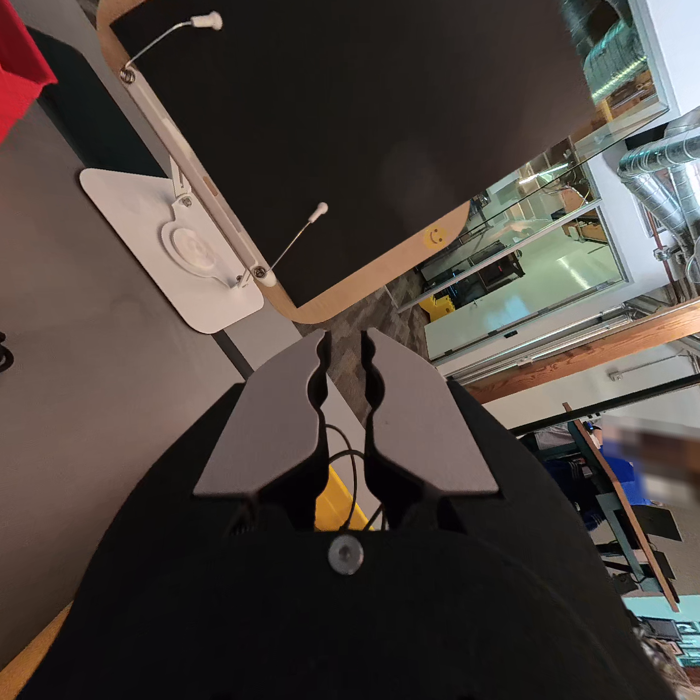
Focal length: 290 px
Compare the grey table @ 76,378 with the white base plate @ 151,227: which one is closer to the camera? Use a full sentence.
Of the grey table @ 76,378 and the white base plate @ 151,227, nearest the camera position is the grey table.

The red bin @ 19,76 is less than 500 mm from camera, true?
Yes

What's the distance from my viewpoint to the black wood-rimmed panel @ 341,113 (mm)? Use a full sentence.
From the viewpoint of this photo, the black wood-rimmed panel @ 341,113 is 280 mm away.

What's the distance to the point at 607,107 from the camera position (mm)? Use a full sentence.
Relative to the camera, the point at 607,107 sits at a depth of 3096 mm.

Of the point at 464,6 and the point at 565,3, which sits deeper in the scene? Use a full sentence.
Comparing how far the point at 464,6 and the point at 565,3 are from the camera, the farther is the point at 565,3.

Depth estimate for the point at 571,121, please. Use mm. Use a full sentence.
Looking through the camera, the point at 571,121 is about 334 mm away.

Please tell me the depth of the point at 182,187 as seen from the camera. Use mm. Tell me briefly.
The point at 182,187 sits 394 mm from the camera.

